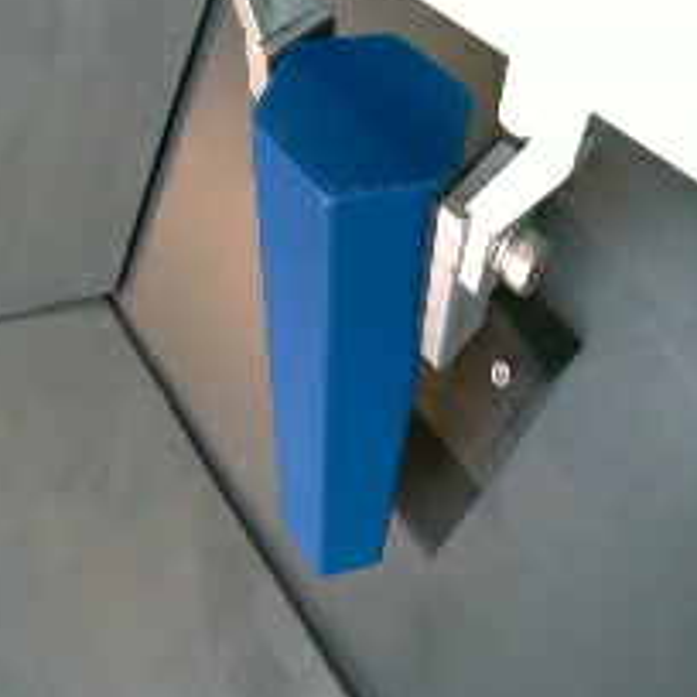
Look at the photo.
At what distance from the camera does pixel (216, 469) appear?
Around 40.7 cm.

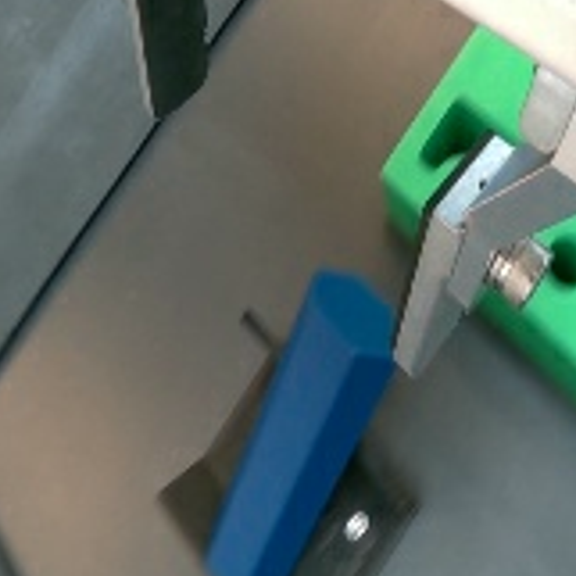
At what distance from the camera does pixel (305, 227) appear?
Around 39.5 cm.

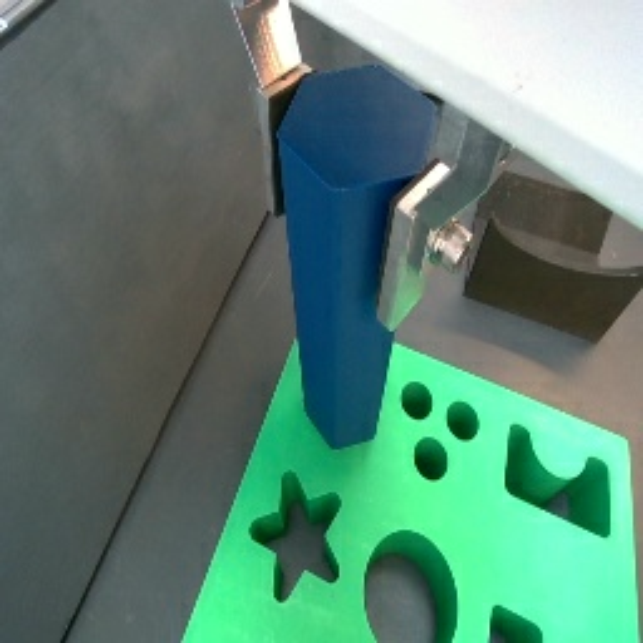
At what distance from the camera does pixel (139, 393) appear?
Around 30.3 cm.

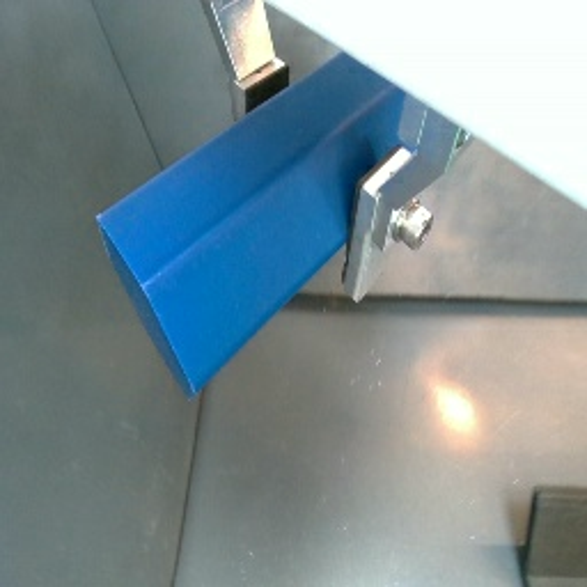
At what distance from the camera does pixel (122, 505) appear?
Around 19.1 cm.

